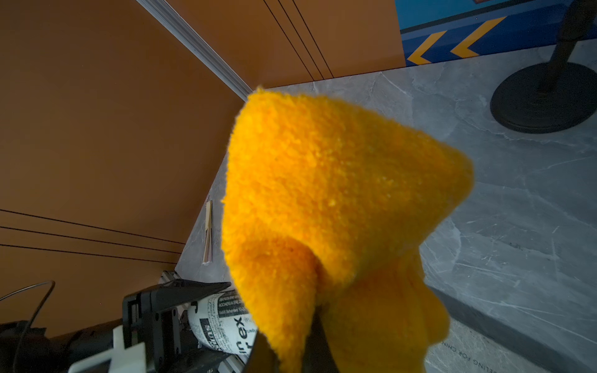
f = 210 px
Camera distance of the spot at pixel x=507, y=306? 279 millimetres
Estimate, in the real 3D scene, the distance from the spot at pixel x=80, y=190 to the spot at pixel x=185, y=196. 277 millimetres
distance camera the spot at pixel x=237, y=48 693 millimetres
